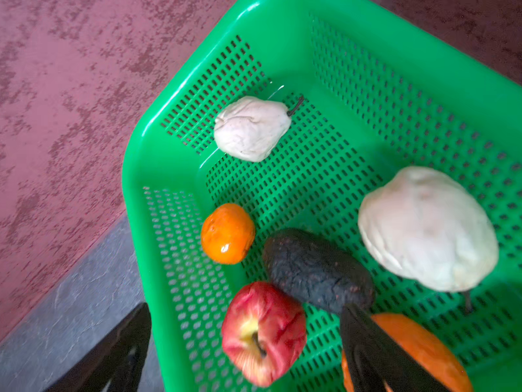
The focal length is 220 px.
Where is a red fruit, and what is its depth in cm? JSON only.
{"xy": [264, 325], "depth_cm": 16.5}
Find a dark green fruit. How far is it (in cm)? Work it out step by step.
Location: (312, 270)
Endpoints: (304, 301), (333, 244)
Size in the image = sqrt((333 - 304)^2 + (301 - 244)^2) = 64 px
Physical size: about 4.8 cm
Distance = focal length * physical size / size in the image = 220 * 4.8 / 64 = 16.5 cm
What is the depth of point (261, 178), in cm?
26.9
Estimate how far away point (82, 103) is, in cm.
26.2
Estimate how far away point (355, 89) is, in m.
0.20
